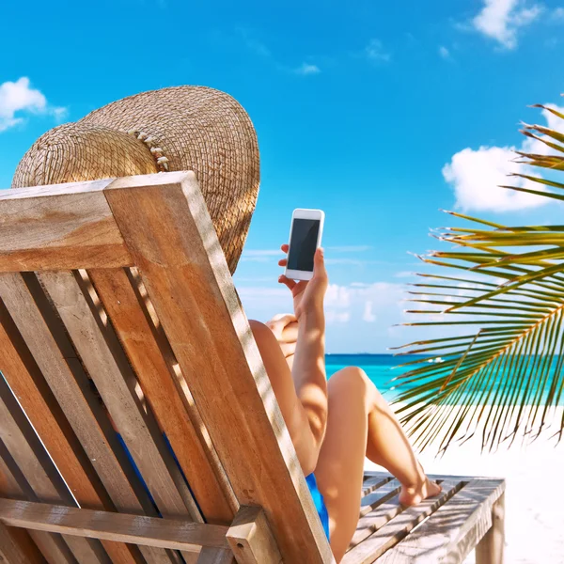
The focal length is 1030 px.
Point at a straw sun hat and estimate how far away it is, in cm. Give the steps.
Position in the image: (161, 148)
Opposite edges: (40, 137), (257, 164)
Apparent span = √((257 - 40)² + (164 - 137)²) = 219 px
Real span ≈ 43.6 cm
Depth = focal length · real span / apparent span = 1030 · 43.6 / 219 = 205.1 cm
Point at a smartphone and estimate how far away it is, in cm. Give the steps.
Position in the image: (304, 242)
Opposite edges: (296, 279), (310, 210)
Apparent span = √((310 - 296)² + (279 - 210)²) = 70 px
Real span ≈ 12.2 cm
Depth = focal length · real span / apparent span = 1030 · 12.2 / 70 = 179.5 cm
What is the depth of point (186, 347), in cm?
125.1
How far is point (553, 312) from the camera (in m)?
1.894
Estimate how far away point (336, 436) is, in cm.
172.0
